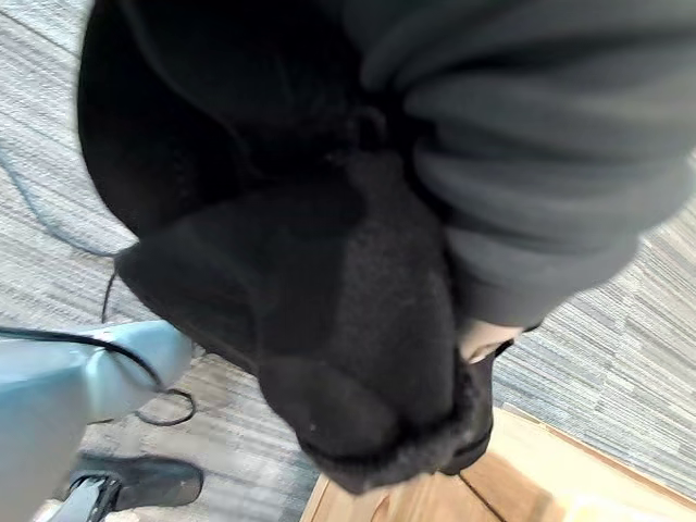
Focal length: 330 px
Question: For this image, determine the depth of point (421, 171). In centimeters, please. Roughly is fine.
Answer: 7 cm

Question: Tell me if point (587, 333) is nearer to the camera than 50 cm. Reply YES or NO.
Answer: NO

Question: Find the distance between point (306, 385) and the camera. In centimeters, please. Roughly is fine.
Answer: 8 cm

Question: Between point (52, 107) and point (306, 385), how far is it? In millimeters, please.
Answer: 712 mm

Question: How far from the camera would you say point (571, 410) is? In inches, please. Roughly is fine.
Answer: 34 in

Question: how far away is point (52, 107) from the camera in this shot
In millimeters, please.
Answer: 521 mm

